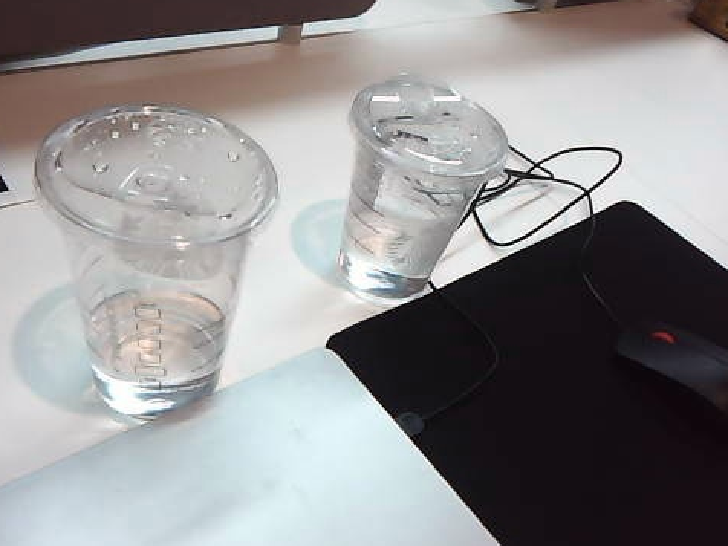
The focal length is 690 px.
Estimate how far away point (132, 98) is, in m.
0.581
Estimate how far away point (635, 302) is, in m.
0.541
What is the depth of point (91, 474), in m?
0.329
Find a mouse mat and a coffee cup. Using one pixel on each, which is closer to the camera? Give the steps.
Mouse mat: pixel (624, 459), depth ~ 42.3 cm
Coffee cup: pixel (155, 259), depth ~ 27.8 cm
Compare the depths: 27.8 < 42.3
Answer: coffee cup
